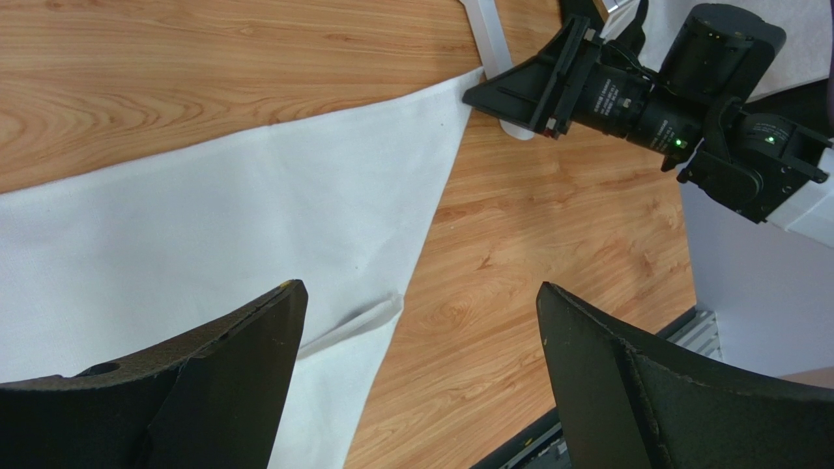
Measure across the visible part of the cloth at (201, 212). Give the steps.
Actual size ≈ 26.0 cm
Endpoints: (82, 175), (409, 279)
Size in the image = √((409 - 82)² + (279 - 175)²) = 343 px
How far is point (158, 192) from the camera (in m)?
0.29
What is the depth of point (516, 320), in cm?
49.6
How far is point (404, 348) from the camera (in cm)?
40.4
